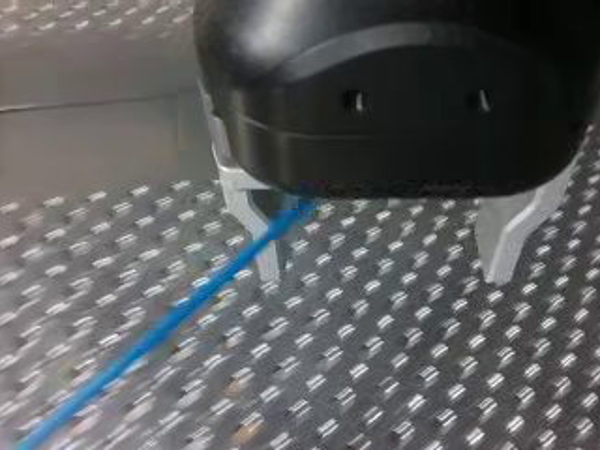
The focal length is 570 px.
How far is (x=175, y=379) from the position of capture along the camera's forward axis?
9.49 inches

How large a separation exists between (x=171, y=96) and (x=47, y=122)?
0.221ft

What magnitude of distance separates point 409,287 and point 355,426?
76 millimetres

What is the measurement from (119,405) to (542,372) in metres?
0.187

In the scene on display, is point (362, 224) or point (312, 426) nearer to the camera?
point (312, 426)

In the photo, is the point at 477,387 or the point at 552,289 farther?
the point at 552,289

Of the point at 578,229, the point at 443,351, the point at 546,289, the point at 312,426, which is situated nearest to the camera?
the point at 312,426

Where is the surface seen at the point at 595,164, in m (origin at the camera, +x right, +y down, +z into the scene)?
(0.184, -0.038, 0.346)

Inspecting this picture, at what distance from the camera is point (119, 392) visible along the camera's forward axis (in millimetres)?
236

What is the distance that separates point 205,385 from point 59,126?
17.0cm

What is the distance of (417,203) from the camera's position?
12.28 inches

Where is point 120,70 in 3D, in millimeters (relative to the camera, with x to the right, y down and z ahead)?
(-106, -92, 352)

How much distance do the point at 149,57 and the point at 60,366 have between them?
20.1 cm

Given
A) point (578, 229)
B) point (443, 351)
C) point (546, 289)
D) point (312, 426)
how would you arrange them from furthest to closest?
point (578, 229) → point (546, 289) → point (443, 351) → point (312, 426)

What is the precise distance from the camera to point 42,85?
0.338 meters

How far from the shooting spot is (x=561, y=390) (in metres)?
0.253

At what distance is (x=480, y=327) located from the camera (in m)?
0.269

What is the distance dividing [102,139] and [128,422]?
0.157m

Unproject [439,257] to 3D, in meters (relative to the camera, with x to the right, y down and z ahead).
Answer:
(0.073, 0.017, 0.292)

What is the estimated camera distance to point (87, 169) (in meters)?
0.304

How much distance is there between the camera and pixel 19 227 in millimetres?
279

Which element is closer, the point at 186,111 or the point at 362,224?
the point at 362,224

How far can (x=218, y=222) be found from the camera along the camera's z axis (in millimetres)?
292
